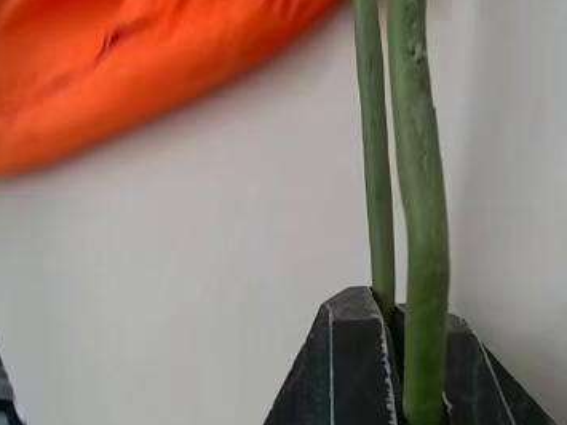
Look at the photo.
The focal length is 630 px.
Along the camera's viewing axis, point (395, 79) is 6.3 cm out.
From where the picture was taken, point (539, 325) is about 10.5 cm away.
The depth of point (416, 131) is 6.2 cm.
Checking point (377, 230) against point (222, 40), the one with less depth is point (377, 230).
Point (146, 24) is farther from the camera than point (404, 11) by 13.3 cm.
